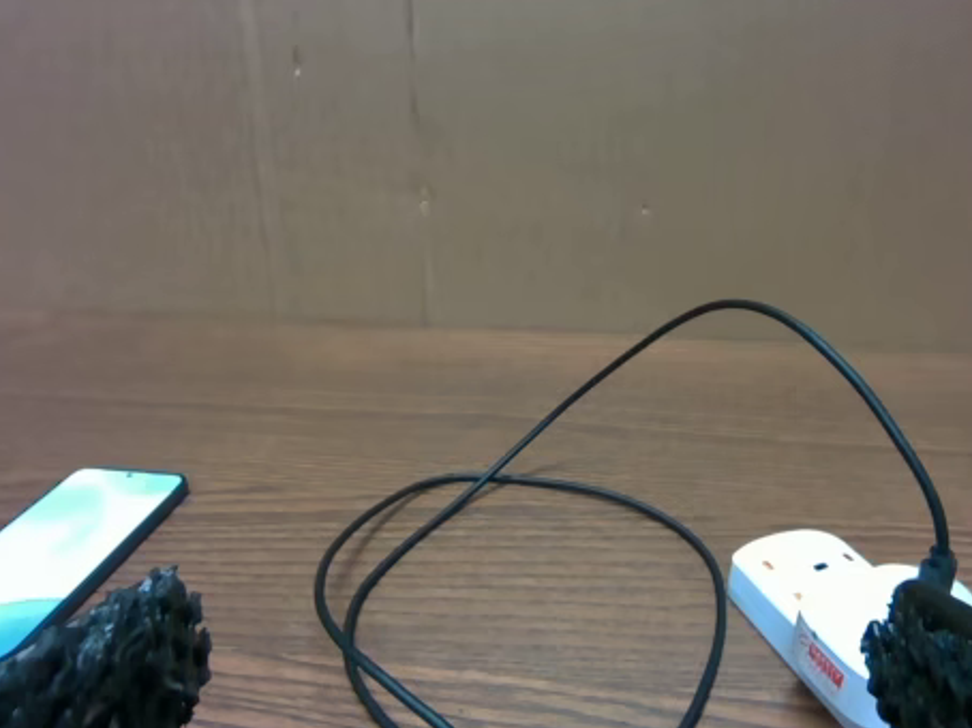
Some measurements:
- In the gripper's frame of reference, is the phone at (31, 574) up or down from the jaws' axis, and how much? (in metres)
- It's 0.170 m down.
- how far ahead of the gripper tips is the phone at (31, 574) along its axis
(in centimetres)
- 19.4 cm ahead.
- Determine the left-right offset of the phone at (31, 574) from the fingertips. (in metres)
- That's 0.261 m left.
